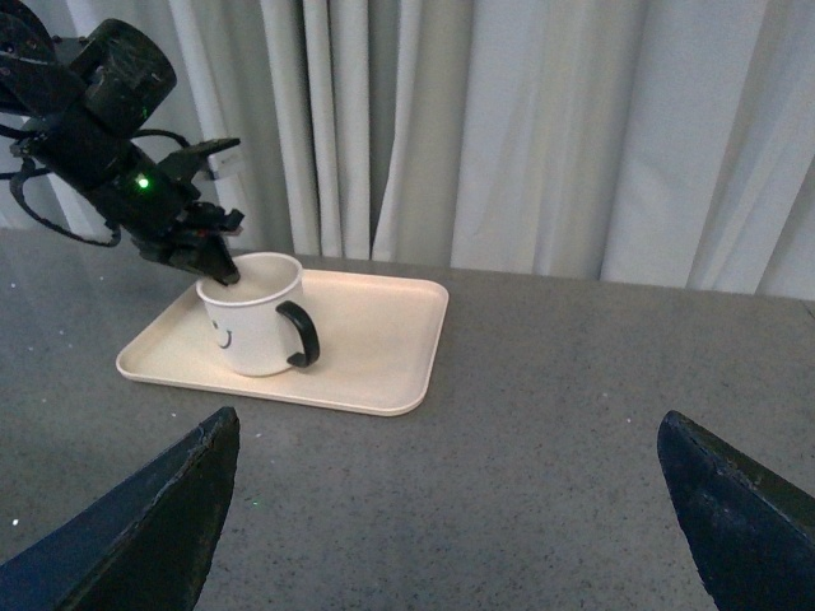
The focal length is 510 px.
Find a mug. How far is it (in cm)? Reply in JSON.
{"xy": [264, 334], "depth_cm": 44.0}
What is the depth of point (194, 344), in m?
0.528
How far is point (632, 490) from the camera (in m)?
0.373
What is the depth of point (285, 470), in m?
0.390
